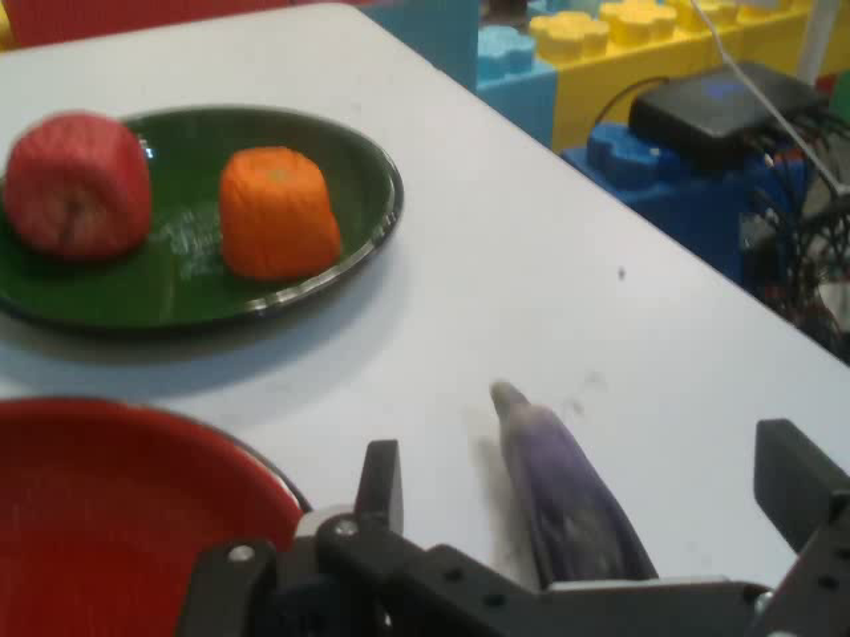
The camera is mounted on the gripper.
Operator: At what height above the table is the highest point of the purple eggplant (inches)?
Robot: 1.3 inches
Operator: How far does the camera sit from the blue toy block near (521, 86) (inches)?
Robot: 50.1 inches
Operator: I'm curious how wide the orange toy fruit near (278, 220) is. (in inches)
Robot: 2.1 inches
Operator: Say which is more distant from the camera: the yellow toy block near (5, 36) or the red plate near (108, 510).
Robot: the yellow toy block
